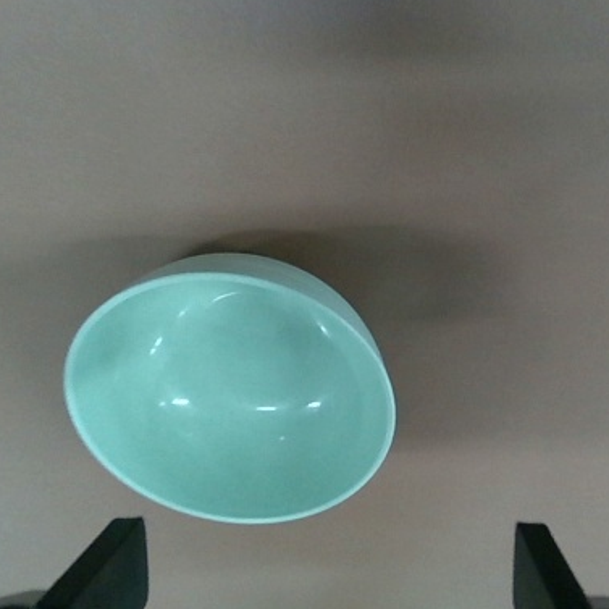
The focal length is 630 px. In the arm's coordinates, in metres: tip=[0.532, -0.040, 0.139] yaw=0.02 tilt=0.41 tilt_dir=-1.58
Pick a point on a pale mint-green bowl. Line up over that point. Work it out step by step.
Pale mint-green bowl: pixel (228, 386)
Going straight down, the gripper lands at: (353, 282)
Offset right in the image ≈ -0.063 m
Offset up in the image ≈ -0.055 m
Image right, in the arm's axes = (cos(yaw), sin(yaw)) = (cos(0.02), sin(0.02)) = (1.000, 0.020)
Image up, in the arm's axes = (-sin(yaw), cos(yaw)) = (-0.020, 1.000)
Move = offset right × image right + offset up × image up = -0.063 × (1.000, 0.020) + (-0.055) × (-0.020, 1.000) = (-0.062, -0.056) m
New position = tip + move = (0.532, -0.040) + (-0.062, -0.056) = (0.470, -0.096) m
Length of the move = √((-0.062)² + (-0.056)²) = 0.084 m
Lined up already (within 0.02 m)? 0.084 ≥ 0.02, so no
